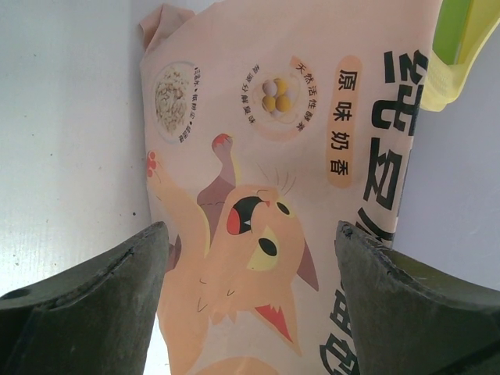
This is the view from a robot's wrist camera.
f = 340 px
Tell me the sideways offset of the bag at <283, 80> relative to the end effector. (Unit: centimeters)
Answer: Maybe 1.6 cm right.
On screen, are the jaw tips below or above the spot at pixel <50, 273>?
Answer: The jaw tips appear above the spot at pixel <50, 273> in the image.
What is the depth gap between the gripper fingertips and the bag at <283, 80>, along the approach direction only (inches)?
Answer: 2.6 in forward.
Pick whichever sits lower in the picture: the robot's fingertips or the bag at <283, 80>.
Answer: In the picture, the robot's fingertips appear lower than the bag at <283, 80>.
